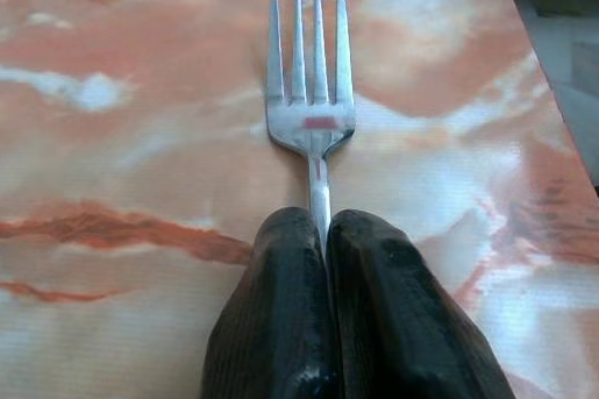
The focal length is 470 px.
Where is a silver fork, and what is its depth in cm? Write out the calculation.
Location: (311, 127)
Edges: (268, 122), (354, 116)
Span in pixels = sqrt((354 - 268)^2 + (122 - 116)^2) = 86 px
Physical span ≈ 2.3 cm
Depth = focal length * physical span / span in pixels = 470 * 2.3 / 86 = 12.6 cm
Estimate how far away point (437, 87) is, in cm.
13.6
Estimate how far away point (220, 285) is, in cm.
10.5
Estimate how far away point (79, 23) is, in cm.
16.2
